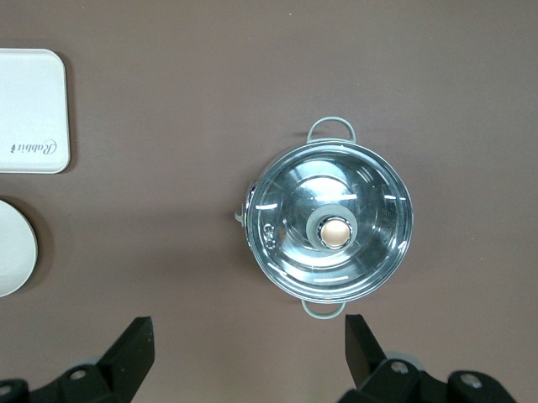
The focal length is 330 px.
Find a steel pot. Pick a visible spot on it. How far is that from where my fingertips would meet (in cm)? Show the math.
Where the fingertips would meet: pixel (249, 321), depth ≈ 16.4 cm
Steel pot: pixel (325, 216), depth ≈ 42.6 cm
Forward = object depth − fingertip depth = 42.6 − 16.4 = 26.2 cm
Right of the fingertips ≈ 8.2 cm
Down from the fingertips ≈ -4.2 cm
Straight-line distance = √(forward² + right² + down²) = √(26.2² + 8.2² + (-4.2)²) = 27.8 cm
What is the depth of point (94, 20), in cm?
57.2
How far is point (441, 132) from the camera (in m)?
0.578
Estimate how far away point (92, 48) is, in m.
0.578
